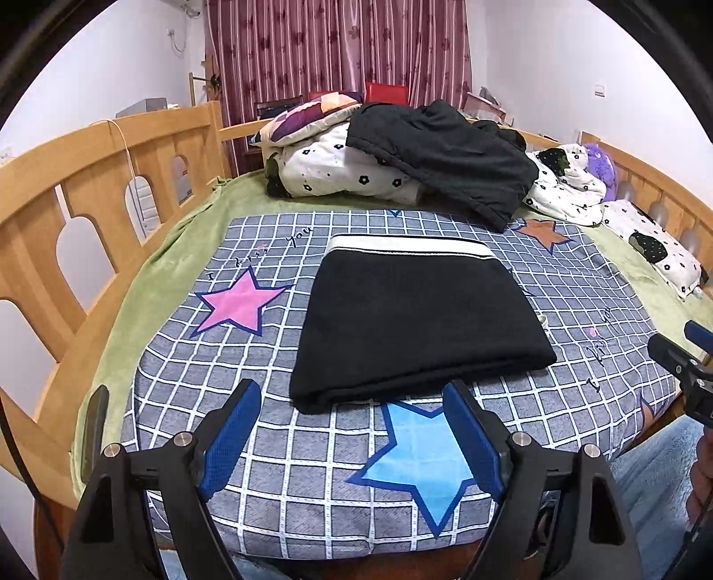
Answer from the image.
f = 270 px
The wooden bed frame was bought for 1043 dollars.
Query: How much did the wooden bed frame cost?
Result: The wooden bed frame cost 1043 dollars.
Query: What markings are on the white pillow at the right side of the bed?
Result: Black spots and patches
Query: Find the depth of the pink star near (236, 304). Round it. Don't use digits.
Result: forty-three centimetres
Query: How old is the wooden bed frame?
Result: Can't tell from the photo
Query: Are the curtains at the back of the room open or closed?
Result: The curtains are drawn closed.
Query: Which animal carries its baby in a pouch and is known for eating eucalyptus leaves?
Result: The koala carries its baby in a pouch and eats eucalyptus leaves.
